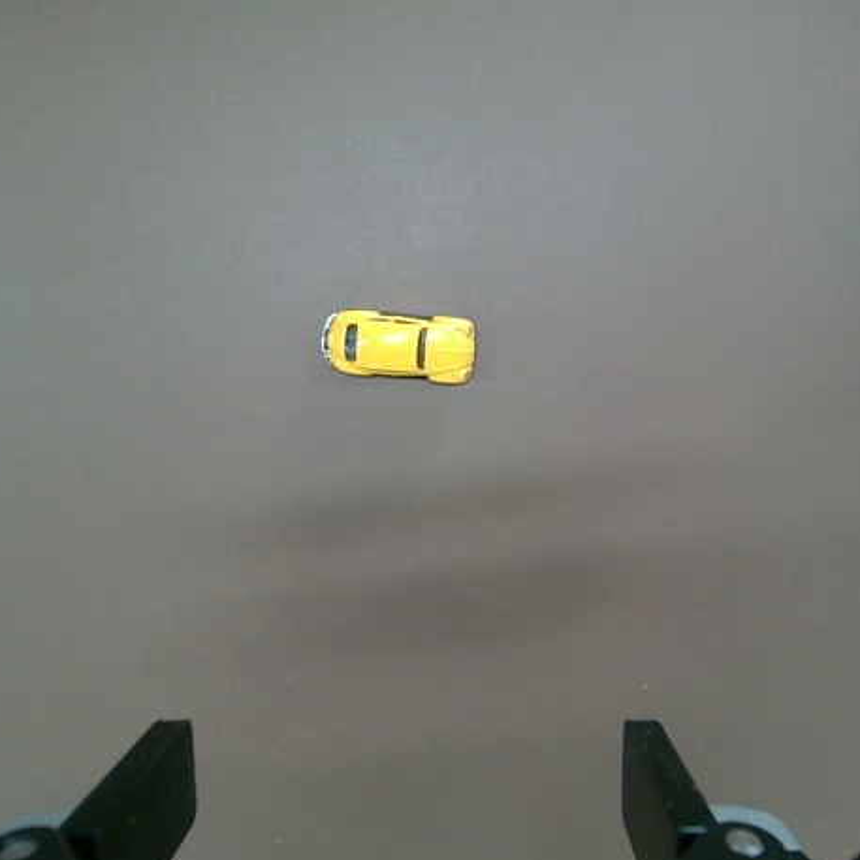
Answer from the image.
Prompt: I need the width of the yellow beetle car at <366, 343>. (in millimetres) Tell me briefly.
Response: I'd say 43 mm.

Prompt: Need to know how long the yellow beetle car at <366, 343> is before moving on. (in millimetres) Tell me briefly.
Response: 109 mm or so.

